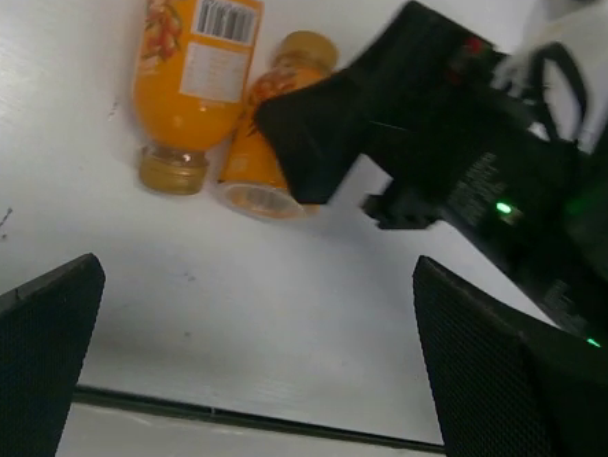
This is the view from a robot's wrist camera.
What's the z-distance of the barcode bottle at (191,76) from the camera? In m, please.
About 0.268 metres.
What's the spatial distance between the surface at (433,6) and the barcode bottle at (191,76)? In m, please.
My estimate is 0.251 metres.
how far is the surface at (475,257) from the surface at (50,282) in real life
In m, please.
0.447 metres
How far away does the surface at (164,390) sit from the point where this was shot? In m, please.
It's 0.358 metres away.
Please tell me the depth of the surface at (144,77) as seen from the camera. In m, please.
The depth is 0.274 metres.
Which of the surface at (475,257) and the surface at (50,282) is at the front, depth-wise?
It's the surface at (50,282).
